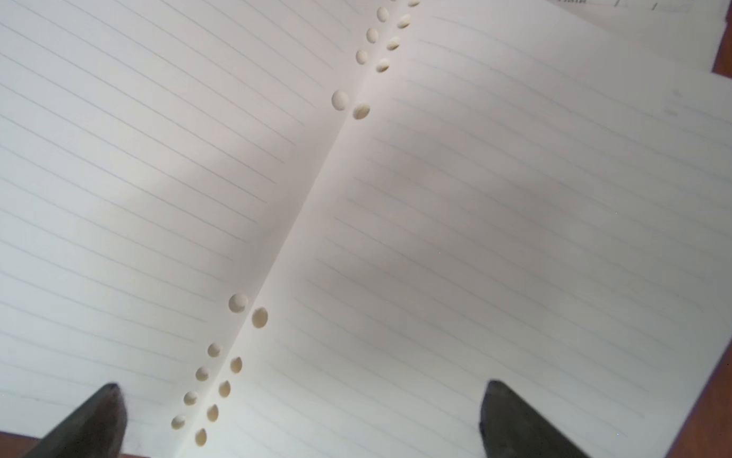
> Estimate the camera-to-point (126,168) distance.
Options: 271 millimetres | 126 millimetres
126 millimetres
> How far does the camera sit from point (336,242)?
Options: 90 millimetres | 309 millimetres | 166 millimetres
166 millimetres
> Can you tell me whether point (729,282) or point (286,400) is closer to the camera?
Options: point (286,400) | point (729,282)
point (729,282)
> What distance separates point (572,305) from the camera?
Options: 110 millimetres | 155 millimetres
155 millimetres
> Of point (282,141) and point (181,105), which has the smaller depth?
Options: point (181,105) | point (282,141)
point (181,105)
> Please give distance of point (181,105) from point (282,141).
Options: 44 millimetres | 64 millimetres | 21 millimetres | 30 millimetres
44 millimetres
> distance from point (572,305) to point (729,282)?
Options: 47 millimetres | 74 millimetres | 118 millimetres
47 millimetres
